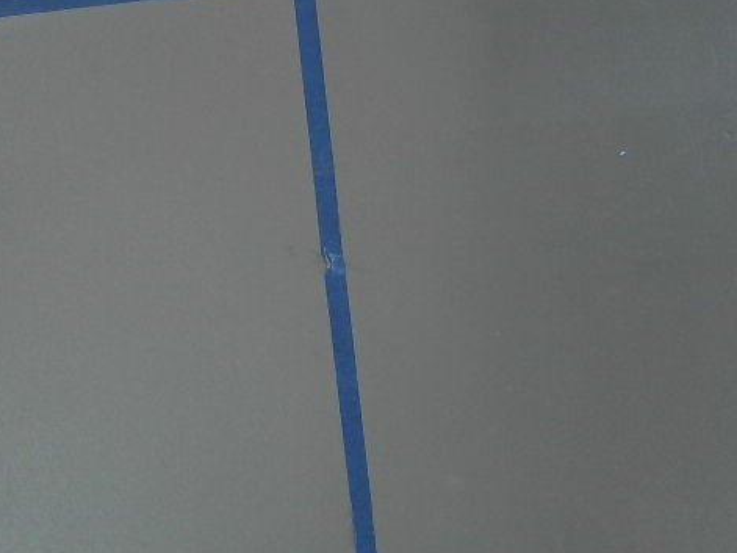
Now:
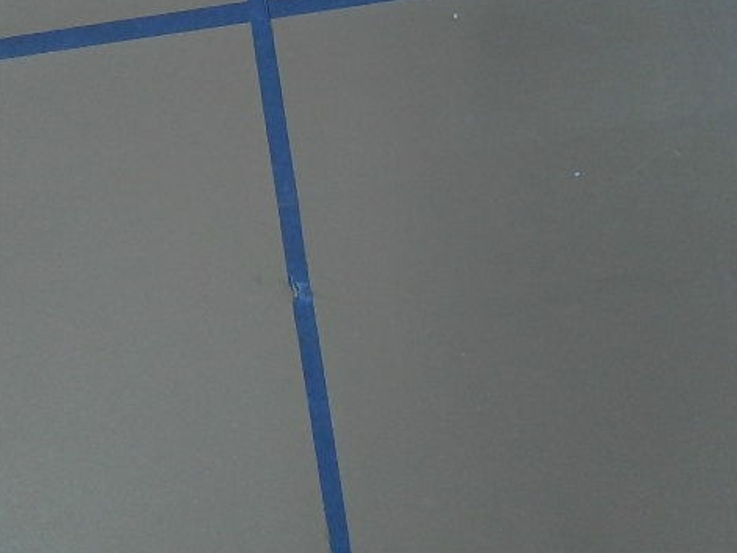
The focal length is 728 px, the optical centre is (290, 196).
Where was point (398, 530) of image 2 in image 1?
[422, 508]
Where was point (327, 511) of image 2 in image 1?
[352, 486]
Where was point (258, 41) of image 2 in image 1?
[300, 4]
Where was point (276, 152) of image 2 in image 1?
[313, 120]
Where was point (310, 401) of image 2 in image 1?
[339, 375]
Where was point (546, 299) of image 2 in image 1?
[584, 280]
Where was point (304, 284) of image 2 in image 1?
[337, 255]
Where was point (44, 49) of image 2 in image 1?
[78, 4]
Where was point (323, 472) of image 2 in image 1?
[349, 447]
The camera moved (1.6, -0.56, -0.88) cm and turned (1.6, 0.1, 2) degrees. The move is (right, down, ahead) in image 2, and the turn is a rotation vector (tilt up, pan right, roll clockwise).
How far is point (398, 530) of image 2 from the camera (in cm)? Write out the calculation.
Same point in image 1: (422, 508)
Lens distortion: small
With the camera's turn undone = (422, 508) rotated by (-1.6, -0.1, -2) degrees = (434, 527)
Shift in x = 434 - 398 = 36 px
Pixels from centre = 434 - 290 = 144 px
Depth = (focal length * move right - pixels from centre * move ahead) / shift = (728 * 1.6 - 144 * (-0.88)) / 36 = (1164.8 - (-126.72)) / 36 = 1291.52 / 36 = 35.9 cm
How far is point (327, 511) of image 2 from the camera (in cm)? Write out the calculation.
Same point in image 1: (352, 486)
Lens distortion: small
With the camera's turn undone = (352, 486) rotated by (-1.6, -0.1, -2) degrees = (362, 507)
Shift in x = 362 - 327 = 35 px
Pixels from centre = 362 - 290 = 72 px
Depth = (focal length * move right - pixels from centre * move ahead) / shift = (728 * 1.6 - 72 * (-0.88)) / 35 = (1164.8 - (-63.36)) / 35 = 1228.16 / 35 = 35.1 cm
